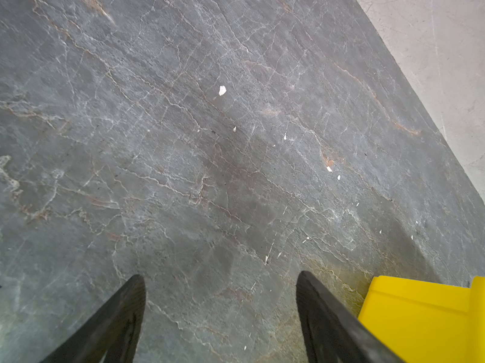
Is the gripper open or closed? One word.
Open
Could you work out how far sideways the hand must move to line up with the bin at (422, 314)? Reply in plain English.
Roughly 143 millimetres to the right for the bin at (422, 314).
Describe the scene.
The camera looks down at a dark grey, marble-like surface with pale veins and a few small white specks. Two dark gripper fingers reach in from the bottom edge, and part of a bright yellow object shows in the lower right corner. A lighter grey area lies beyond the dark surface at the upper right.
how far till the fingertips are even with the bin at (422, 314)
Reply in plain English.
Estimated 24 millimetres.
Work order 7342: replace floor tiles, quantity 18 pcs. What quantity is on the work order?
The quantity on the work order is 18 pcs.
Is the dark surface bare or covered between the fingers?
The surface between the fingers is bare.
